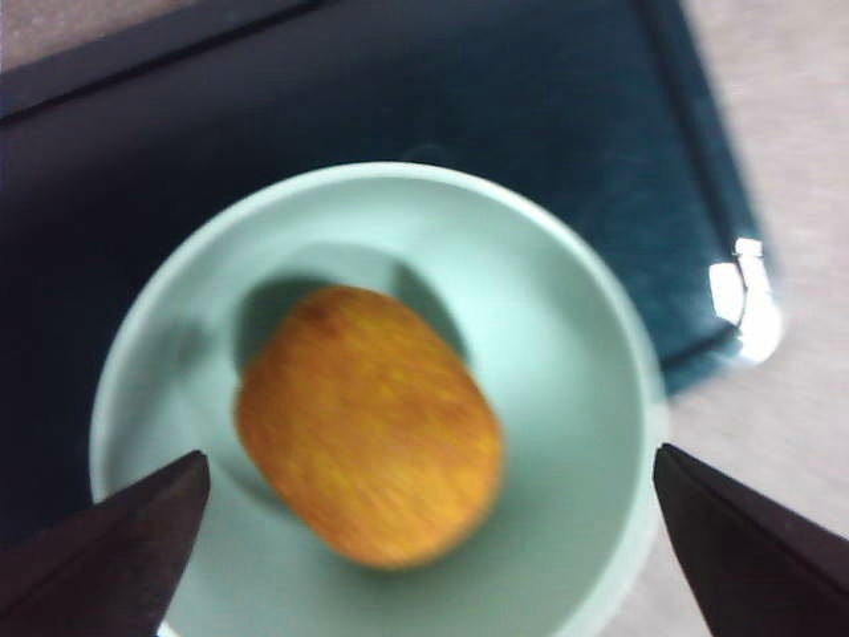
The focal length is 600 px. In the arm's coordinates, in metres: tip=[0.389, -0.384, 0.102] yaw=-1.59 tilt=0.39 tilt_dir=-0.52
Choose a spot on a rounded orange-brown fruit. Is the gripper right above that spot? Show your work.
Rounded orange-brown fruit: pixel (368, 425)
Where the gripper would land: (422, 443)
Error right in the picture ≈ -0.013 m
Error up in the picture ≈ 0.005 m
Picture right, in the arm's axes = (cos(yaw), sin(yaw)) = (cos(-1.59), sin(-1.59)) = (-0.019, -1.000)
Picture up, in the arm's axes = (-sin(yaw), cos(yaw)) = (1.000, -0.019)
Move = error right × picture right + error up × picture up = -0.013 × (-0.019, -1.000) + 0.005 × (1.000, -0.019) = (0.005, 0.013) m
Target = tip + move = (0.389, -0.384) + (0.005, 0.013) = (0.394, -0.371) m
Length of the move = √(0.005² + 0.013²) = 0.014 m
Lined up (within 0.02 m)? 0.014 < 0.02, so yes
